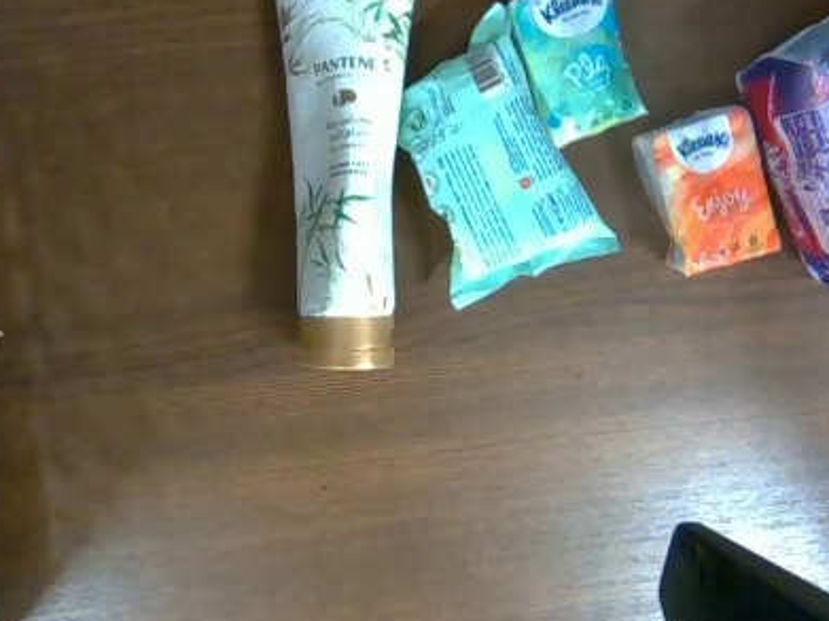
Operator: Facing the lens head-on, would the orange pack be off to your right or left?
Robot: left
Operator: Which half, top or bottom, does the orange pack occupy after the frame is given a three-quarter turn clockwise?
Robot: top
